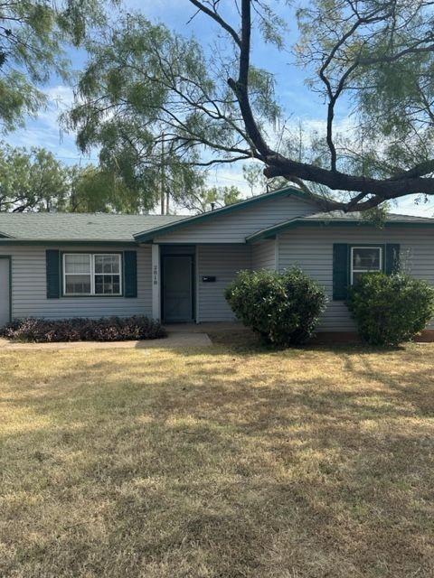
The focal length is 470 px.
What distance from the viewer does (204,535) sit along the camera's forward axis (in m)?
2.83

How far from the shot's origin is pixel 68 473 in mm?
3650

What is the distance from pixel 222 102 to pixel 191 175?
4.61 ft

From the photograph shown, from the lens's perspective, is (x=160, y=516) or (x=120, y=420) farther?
(x=120, y=420)

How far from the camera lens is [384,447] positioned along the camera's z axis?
13.8ft

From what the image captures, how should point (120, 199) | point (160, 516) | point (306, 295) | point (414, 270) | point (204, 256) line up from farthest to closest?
point (204, 256)
point (414, 270)
point (306, 295)
point (120, 199)
point (160, 516)

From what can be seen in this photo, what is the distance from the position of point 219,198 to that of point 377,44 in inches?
1103

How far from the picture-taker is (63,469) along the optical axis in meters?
3.73

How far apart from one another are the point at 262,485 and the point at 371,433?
164 centimetres

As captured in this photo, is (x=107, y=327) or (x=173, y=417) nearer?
(x=173, y=417)

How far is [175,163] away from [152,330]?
5344mm

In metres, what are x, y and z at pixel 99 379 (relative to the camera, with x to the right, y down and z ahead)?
(-1.78, 1.37, 7.06)

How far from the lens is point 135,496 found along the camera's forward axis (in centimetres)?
330

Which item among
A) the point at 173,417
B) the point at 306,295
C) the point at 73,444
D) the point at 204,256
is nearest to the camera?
the point at 73,444

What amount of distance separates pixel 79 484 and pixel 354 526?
6.45 ft

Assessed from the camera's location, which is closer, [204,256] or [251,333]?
[251,333]

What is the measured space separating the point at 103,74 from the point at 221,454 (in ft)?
18.7

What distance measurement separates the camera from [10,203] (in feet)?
108

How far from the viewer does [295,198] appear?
13031mm

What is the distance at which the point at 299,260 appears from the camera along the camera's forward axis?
11.2 metres

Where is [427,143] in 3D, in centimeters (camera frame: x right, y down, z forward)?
(269, -187, 598)

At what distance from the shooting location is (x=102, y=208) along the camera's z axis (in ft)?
25.9

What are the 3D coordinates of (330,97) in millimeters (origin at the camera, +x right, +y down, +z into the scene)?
(1541, -2596, 6348)
